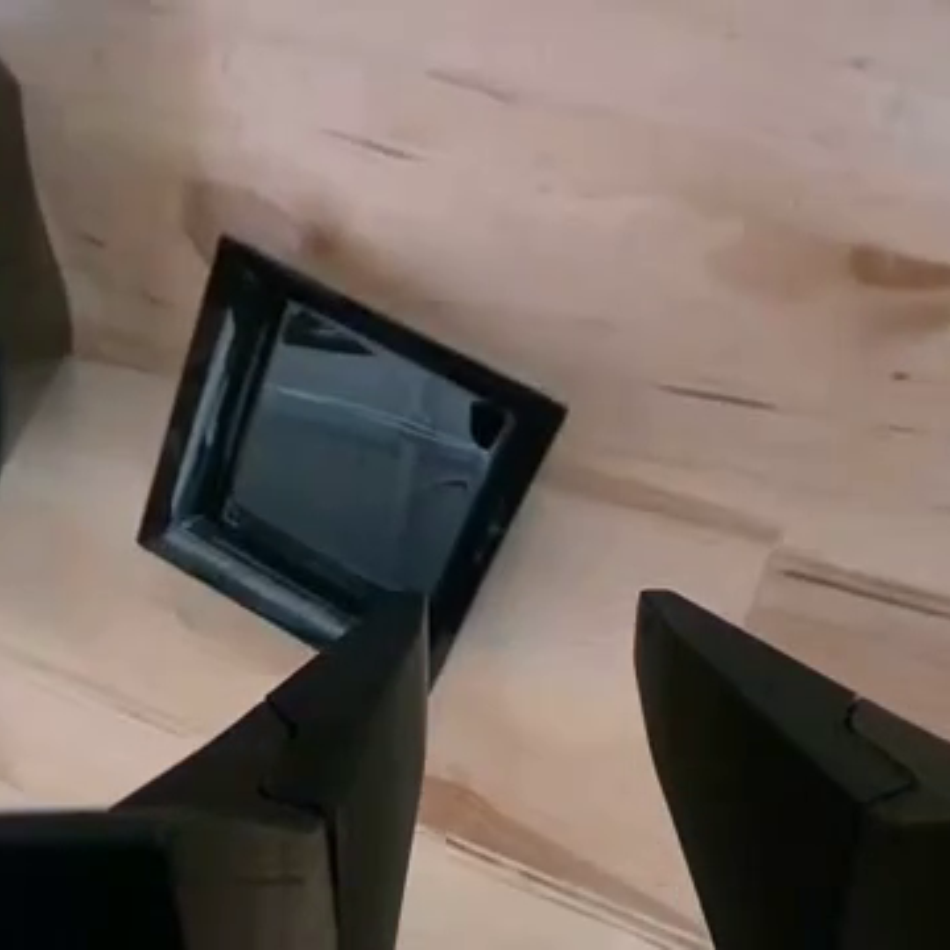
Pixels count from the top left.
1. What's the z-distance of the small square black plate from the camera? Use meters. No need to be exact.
0.15
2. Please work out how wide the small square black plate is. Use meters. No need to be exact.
0.06
